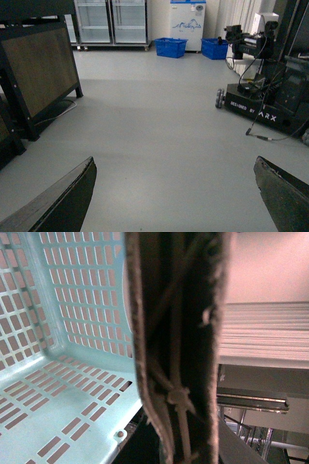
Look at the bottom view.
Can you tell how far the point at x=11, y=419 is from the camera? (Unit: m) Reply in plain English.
Roughly 0.243 m from the viewpoint.
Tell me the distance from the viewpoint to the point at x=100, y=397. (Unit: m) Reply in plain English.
About 0.270 m from the camera.
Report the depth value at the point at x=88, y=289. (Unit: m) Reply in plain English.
About 0.282 m.
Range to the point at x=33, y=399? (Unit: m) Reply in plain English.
Roughly 0.270 m.
